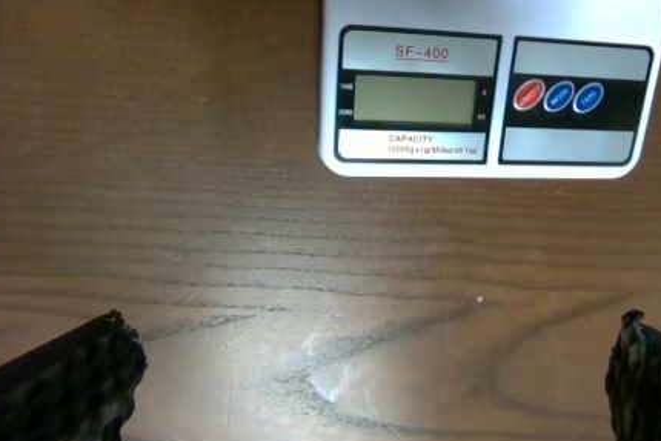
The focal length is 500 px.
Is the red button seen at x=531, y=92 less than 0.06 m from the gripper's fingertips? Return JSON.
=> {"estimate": false}
